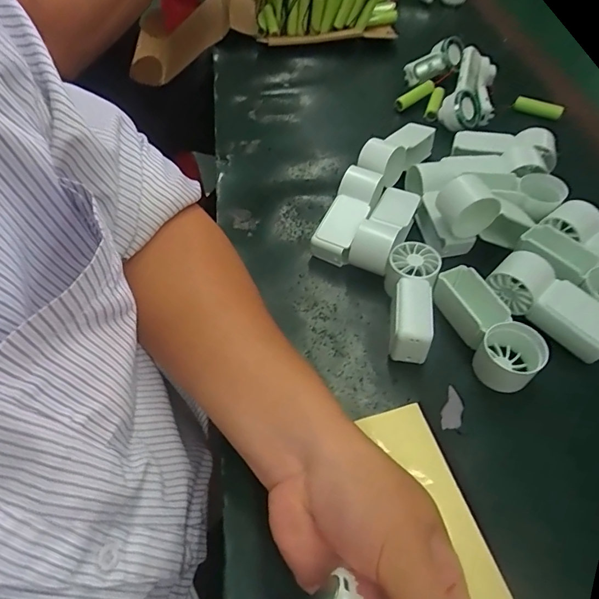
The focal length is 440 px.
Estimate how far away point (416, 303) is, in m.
0.31
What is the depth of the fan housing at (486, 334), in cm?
31.9
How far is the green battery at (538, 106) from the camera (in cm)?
51.5
